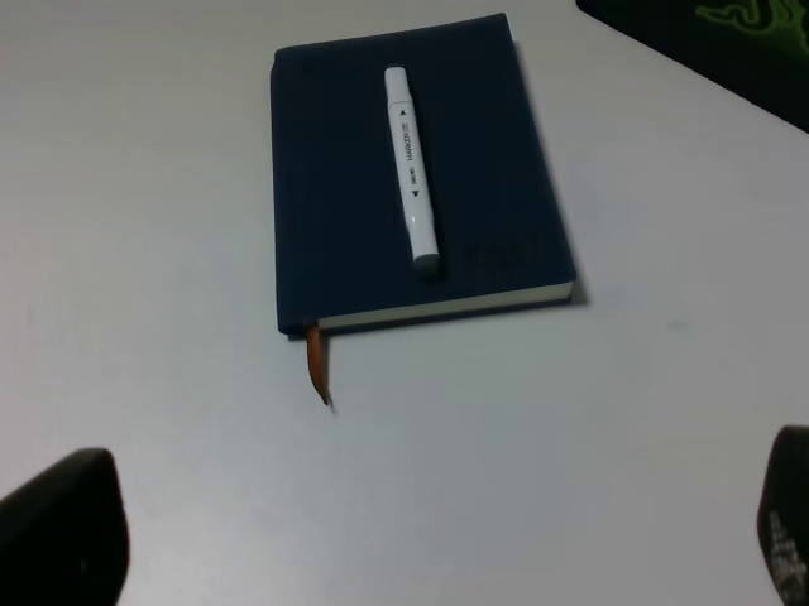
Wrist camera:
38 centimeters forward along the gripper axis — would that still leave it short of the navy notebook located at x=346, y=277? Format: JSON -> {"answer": false}
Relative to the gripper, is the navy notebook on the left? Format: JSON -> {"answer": true}
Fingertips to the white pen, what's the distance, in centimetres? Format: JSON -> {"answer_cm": 30.3}
